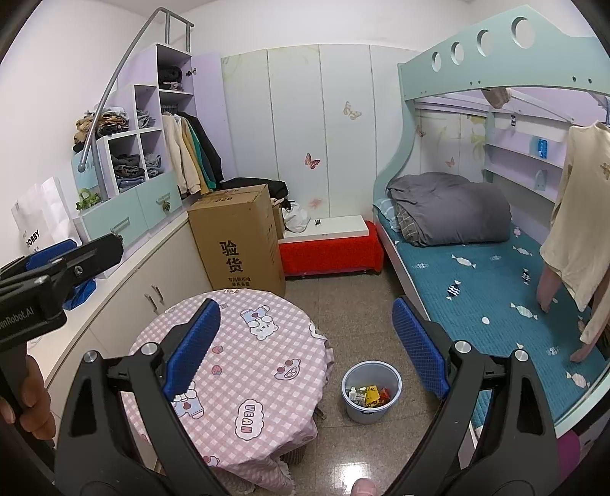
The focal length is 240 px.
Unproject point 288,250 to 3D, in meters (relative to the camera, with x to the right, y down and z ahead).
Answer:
(-0.141, 0.104, 1.705)

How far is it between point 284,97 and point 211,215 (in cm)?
105.0

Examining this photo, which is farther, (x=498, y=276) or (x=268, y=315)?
(x=498, y=276)

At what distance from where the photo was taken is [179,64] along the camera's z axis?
4.257ft

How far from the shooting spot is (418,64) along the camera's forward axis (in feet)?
3.517

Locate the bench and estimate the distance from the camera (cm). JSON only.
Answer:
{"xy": [330, 249], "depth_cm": 169.5}

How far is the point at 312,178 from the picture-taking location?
1.835 meters

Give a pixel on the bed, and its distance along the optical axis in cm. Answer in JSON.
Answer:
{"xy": [477, 282], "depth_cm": 95.5}

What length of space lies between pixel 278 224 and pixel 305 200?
373 mm

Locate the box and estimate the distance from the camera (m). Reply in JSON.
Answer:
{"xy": [238, 243], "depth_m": 1.309}

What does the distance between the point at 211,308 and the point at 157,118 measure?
1.507 meters

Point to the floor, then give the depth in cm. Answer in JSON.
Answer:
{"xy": [343, 305], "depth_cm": 155.8}

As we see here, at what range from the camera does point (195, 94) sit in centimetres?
143.3

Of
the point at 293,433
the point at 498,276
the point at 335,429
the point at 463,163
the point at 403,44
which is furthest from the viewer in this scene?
the point at 463,163

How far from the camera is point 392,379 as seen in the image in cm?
81.1

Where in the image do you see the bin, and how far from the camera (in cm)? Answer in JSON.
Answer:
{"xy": [372, 391], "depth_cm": 84.2}

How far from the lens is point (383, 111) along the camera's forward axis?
156.6 centimetres

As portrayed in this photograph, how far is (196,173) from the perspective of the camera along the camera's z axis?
1337 millimetres

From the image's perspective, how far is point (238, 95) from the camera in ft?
5.043

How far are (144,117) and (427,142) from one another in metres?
2.027

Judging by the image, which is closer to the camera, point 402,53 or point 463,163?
point 402,53

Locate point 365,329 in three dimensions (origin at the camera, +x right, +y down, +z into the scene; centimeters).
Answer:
(35.5, 57.5, 134.5)
